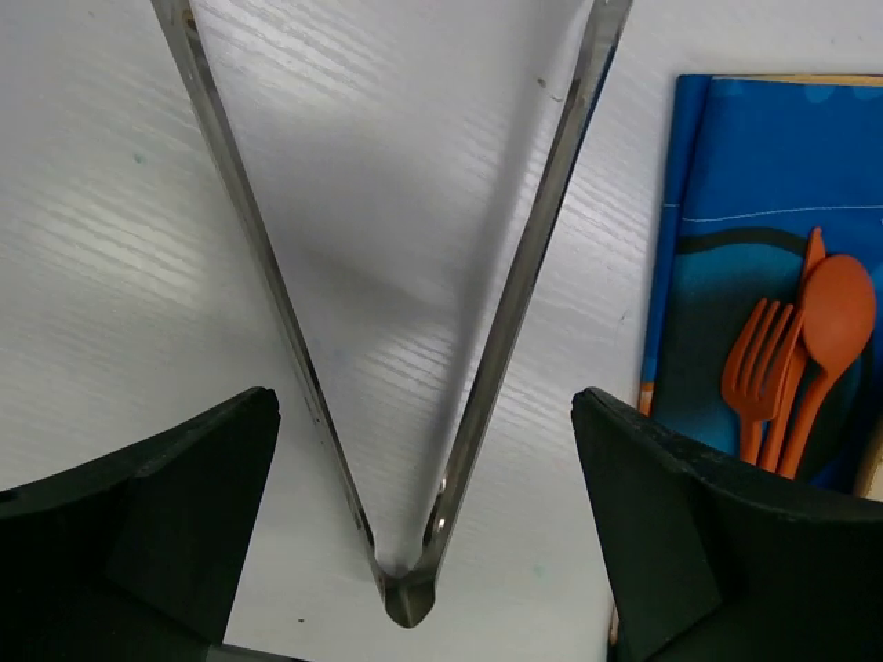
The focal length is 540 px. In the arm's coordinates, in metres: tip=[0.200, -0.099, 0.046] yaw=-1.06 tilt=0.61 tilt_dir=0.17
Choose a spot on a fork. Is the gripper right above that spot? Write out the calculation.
Fork: pixel (752, 385)
Spot straight below the gripper: (401, 350)
Gap right in the image ≈ 0.137 m
Gap up in the image ≈ -0.022 m
Image right, in the arm's axes = (cos(yaw), sin(yaw)) = (cos(-1.06), sin(-1.06)) = (0.489, -0.872)
Image up, in the arm's axes = (-sin(yaw), cos(yaw)) = (0.872, 0.489)
Move = gap right × image right + gap up × image up = 0.137 × (0.489, -0.872) + (-0.022) × (0.872, 0.489) = (0.048, -0.130) m
Goal = tip + move = (0.200, -0.099) + (0.048, -0.130) = (0.248, -0.229) m
Length of the move = √(0.048² + (-0.130)²) = 0.139 m
Lined up (within 0.02 m)? 0.139 ≥ 0.02, so no
